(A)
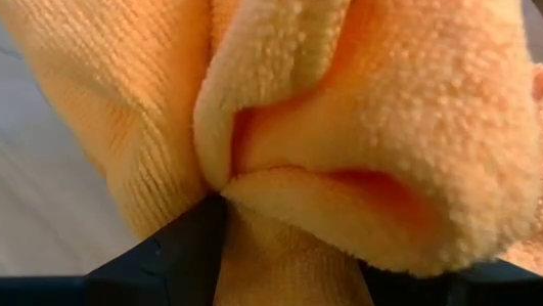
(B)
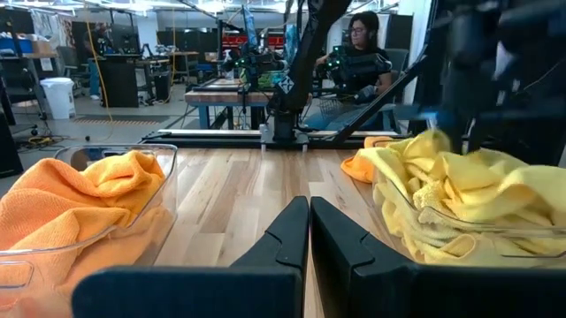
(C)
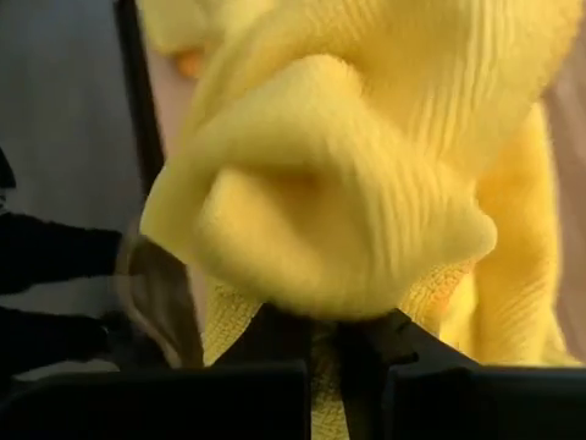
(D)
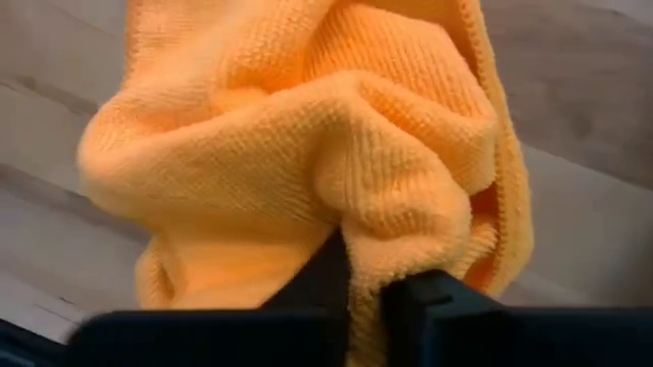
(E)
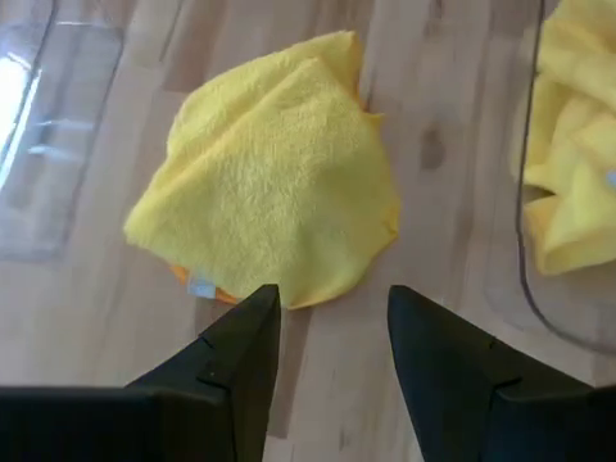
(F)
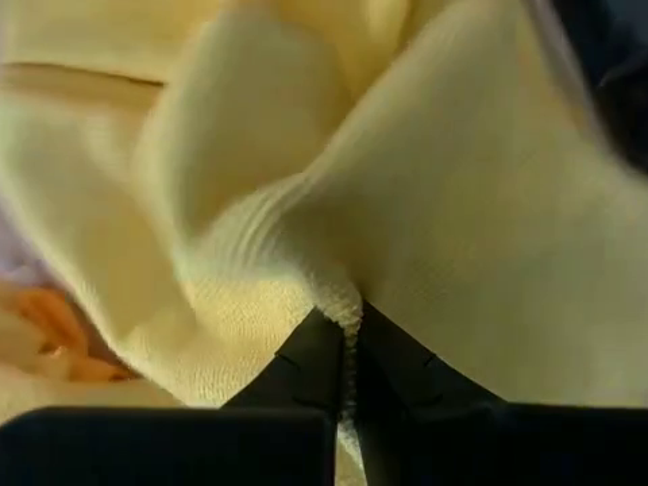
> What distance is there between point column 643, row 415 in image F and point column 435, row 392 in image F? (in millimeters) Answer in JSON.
{"value_mm": 29}
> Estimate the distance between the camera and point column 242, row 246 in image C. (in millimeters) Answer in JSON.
{"value_mm": 79}
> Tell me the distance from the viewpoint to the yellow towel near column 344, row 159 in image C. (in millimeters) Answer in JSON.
{"value_mm": 75}
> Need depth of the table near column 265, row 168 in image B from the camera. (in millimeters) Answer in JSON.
{"value_mm": 636}
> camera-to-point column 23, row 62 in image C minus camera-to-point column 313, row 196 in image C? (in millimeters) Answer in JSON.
{"value_mm": 1097}
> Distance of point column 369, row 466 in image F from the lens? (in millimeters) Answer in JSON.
{"value_mm": 81}
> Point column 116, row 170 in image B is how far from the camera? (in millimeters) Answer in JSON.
{"value_mm": 347}
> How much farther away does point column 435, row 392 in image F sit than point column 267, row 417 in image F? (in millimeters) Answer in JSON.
{"value_mm": 28}
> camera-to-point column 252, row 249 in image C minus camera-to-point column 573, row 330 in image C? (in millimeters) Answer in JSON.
{"value_mm": -104}
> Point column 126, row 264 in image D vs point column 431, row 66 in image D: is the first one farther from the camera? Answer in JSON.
{"value": true}
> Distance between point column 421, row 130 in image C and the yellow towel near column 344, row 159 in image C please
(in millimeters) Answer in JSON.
{"value_mm": 17}
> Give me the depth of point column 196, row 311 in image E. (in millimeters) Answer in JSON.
{"value_mm": 311}
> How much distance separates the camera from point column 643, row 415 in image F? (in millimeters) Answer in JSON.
{"value_mm": 37}
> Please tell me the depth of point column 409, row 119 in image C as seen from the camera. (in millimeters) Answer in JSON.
{"value_mm": 80}
